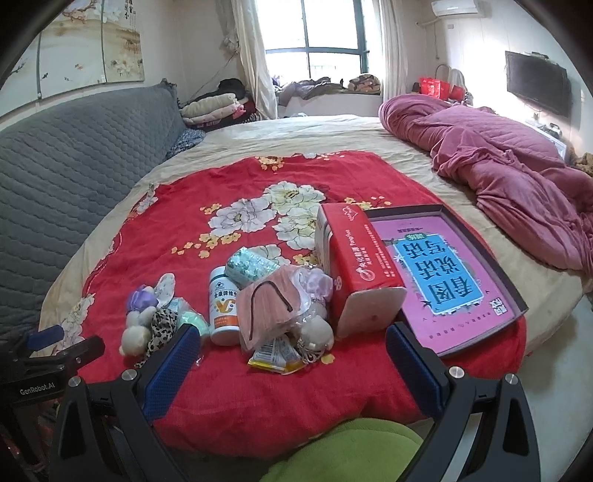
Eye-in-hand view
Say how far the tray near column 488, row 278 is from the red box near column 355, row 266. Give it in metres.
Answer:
0.285 metres
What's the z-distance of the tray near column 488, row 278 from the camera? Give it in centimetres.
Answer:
29.6 centimetres
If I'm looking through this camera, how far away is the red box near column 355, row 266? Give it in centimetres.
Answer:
24.6 centimetres
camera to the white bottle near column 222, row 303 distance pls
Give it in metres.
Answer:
0.281 metres
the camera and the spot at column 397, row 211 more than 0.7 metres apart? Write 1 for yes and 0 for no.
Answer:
0
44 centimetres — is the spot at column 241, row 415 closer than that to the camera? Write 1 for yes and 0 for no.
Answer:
1
